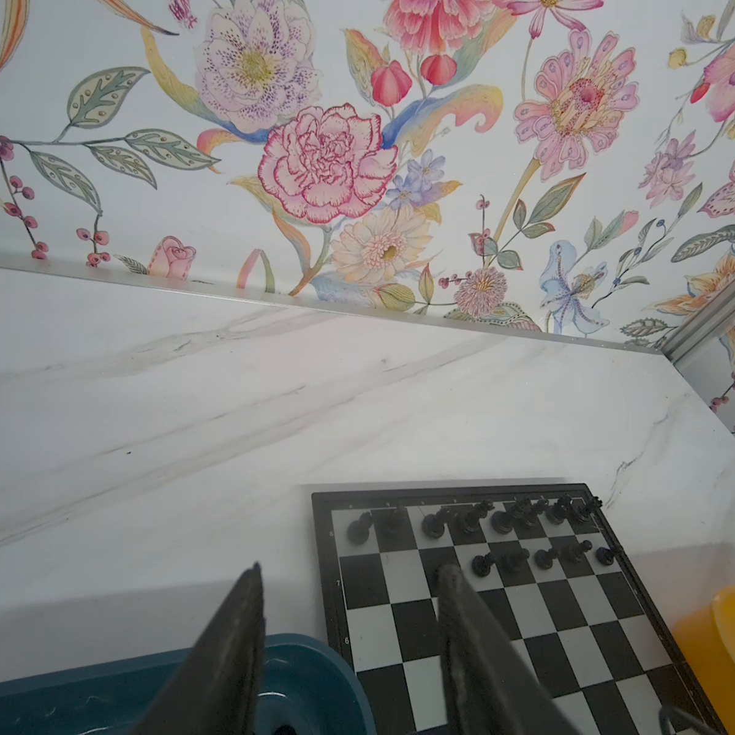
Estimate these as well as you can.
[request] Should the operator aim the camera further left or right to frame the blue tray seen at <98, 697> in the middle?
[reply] left
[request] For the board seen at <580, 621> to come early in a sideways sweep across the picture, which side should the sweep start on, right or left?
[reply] right
